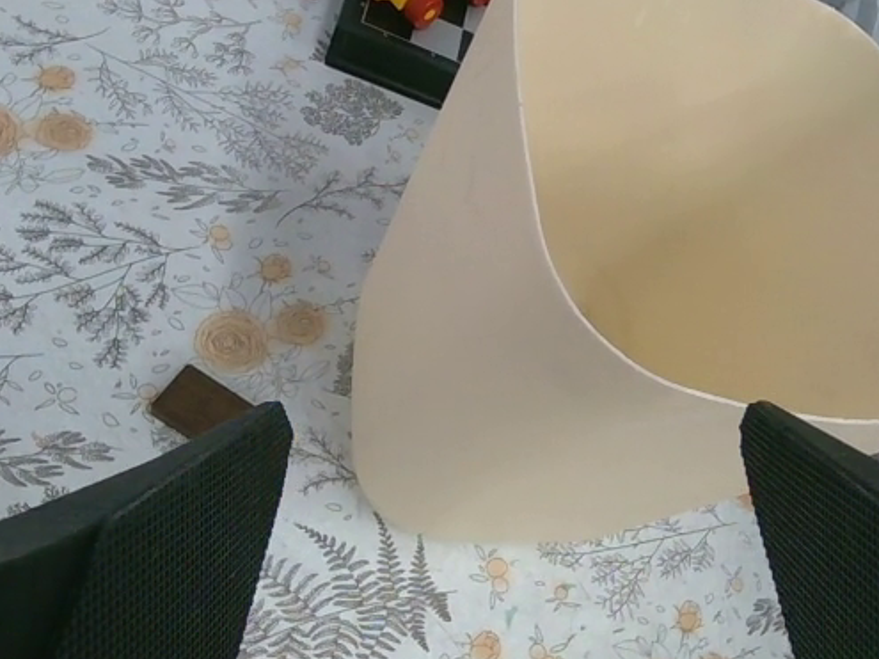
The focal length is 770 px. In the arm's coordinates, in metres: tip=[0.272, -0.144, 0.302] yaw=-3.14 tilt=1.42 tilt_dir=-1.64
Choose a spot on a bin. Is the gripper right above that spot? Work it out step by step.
Bin: at (466, 325)
Spot straight below the gripper: (269, 617)
Error right in the image ≈ 0.022 m
Error up in the image ≈ 0.070 m
Image right, in the arm's axes = (cos(yaw), sin(yaw)) = (cos(-3.14), sin(-3.14)) = (-1.000, -0.002)
Image up, in the arm's axes = (-sin(yaw), cos(yaw)) = (0.002, -1.000)
Move = error right × image right + error up × image up = 0.022 × (-1.000, -0.002) + 0.070 × (0.002, -1.000) = (-0.022, -0.070) m
New position = tip + move = (0.272, -0.144) + (-0.022, -0.070) = (0.250, -0.214) m
Length of the move = √((-0.022)² + (-0.070)²) = 0.073 m
Lined up (within 0.02 m)? 0.073 ≥ 0.02, so no
